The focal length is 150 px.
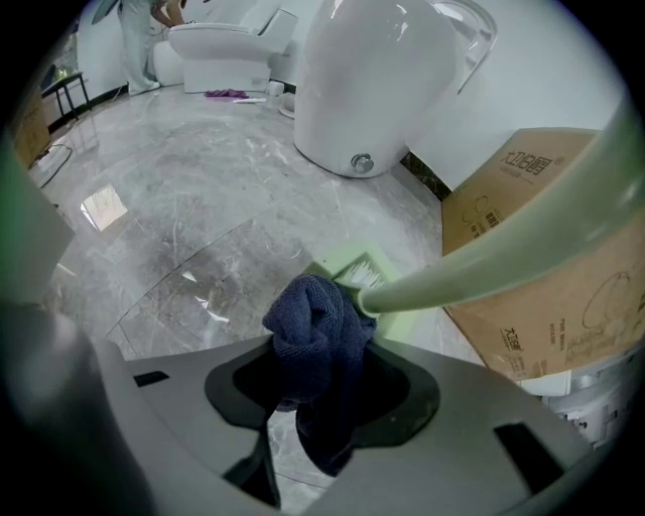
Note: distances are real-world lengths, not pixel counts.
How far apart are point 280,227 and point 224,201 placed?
107 mm

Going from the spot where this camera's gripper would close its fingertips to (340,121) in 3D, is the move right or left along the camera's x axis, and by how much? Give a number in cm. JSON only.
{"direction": "right", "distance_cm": 4.2}

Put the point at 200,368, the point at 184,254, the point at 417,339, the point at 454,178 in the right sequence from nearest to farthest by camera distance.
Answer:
the point at 200,368 → the point at 184,254 → the point at 417,339 → the point at 454,178

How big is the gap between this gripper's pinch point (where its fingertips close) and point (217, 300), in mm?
127

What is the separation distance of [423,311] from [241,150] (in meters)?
0.551

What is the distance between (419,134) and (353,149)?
695mm

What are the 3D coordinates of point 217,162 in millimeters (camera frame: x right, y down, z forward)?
(-222, -202, 248)

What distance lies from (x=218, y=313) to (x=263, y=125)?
57.7 centimetres

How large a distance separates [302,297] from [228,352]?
49mm

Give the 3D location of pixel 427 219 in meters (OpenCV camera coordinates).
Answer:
(0.405, -0.157, 0.515)

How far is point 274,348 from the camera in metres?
0.074

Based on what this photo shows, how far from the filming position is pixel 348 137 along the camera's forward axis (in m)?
0.285

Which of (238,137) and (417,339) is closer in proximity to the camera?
(417,339)

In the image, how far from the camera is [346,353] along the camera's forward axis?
7.7 cm

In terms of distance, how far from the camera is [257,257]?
0.199 metres

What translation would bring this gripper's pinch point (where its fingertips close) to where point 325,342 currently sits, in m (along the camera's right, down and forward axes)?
(0.008, -0.009, -0.032)

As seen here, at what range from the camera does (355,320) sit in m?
0.086

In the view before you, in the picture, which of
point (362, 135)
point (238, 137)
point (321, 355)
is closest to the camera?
point (321, 355)

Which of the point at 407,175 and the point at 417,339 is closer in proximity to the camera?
the point at 417,339

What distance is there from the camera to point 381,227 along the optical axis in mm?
350

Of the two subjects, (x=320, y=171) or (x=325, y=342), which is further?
(x=320, y=171)

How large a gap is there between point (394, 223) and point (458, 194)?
0.593 meters

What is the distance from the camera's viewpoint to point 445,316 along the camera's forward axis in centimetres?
29.9

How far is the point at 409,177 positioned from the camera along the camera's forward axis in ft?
2.280

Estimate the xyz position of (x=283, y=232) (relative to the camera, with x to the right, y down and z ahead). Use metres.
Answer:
(-0.063, -0.043, 0.235)

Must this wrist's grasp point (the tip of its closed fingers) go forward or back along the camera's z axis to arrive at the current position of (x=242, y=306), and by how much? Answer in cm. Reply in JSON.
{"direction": "forward", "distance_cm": 5.7}

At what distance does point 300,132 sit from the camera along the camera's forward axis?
1.058 ft
